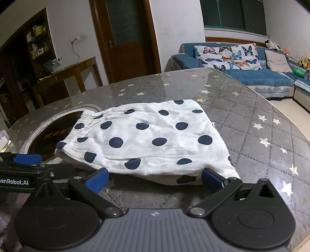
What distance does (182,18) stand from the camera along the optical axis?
159.0 centimetres

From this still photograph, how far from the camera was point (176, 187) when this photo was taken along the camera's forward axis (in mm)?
169

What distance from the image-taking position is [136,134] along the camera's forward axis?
0.217 metres

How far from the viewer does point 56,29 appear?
1433mm

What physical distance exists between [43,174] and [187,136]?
19.0 centimetres

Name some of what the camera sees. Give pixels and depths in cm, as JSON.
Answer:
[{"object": "wooden side table", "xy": [67, 75], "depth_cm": 131.1}]

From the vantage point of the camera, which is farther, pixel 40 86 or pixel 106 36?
pixel 106 36

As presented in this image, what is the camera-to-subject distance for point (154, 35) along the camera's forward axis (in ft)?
5.708

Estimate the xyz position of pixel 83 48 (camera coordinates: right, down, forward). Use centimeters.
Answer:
(-113.2, -135.3, 175.7)

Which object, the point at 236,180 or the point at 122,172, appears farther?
the point at 122,172

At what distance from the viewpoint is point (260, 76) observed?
1.443 meters

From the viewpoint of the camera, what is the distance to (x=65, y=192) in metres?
0.076

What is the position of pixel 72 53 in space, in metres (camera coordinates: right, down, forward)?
(-1.341, -1.301, 1.774)

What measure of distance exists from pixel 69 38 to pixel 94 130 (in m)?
2.401

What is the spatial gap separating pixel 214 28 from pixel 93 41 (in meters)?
2.218

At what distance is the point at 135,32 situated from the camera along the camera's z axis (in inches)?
74.69

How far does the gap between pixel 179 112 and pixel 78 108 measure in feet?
1.214

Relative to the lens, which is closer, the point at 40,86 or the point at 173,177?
the point at 173,177
